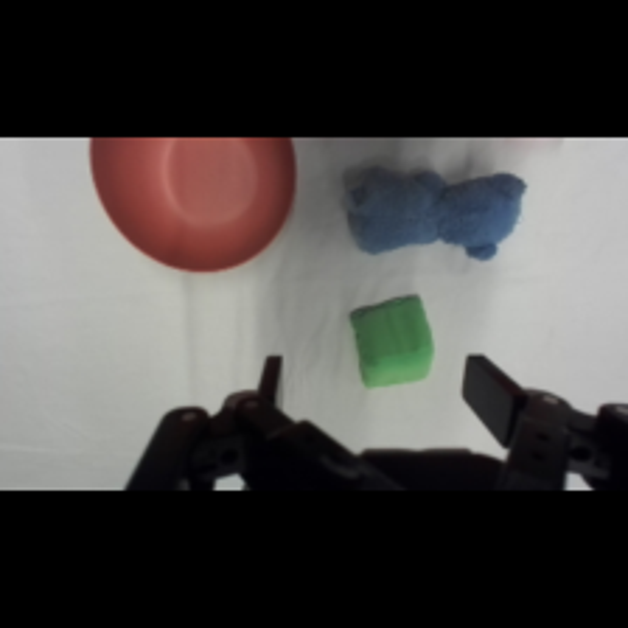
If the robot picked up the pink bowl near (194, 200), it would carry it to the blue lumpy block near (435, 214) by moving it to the right in the frame.
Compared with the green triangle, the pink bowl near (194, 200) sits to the left in the photo.
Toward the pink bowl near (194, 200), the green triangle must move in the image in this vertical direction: up.
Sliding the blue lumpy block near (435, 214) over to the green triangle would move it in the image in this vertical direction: down.
